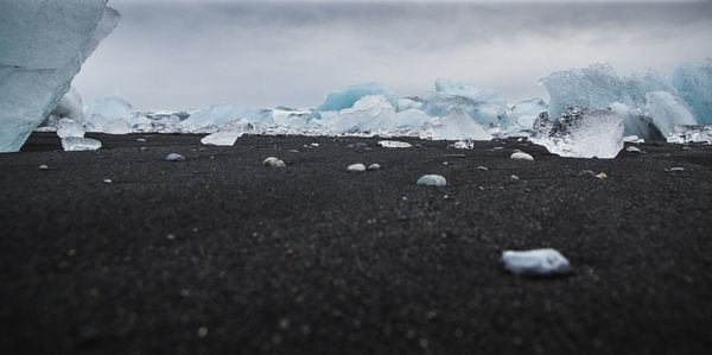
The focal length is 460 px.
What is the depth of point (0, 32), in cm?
174.9
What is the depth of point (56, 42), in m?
1.861
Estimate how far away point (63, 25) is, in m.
1.865
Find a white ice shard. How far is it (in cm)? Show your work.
Pixel: (580, 133)
Opposite edges: (533, 133), (622, 133)
Span in the image = 622 - 533 = 89 px
Physical span ~ 39.0 cm
Distance from the camera = focal length * physical span / span in the image = 460 * 39.0 / 89 = 201.6 cm
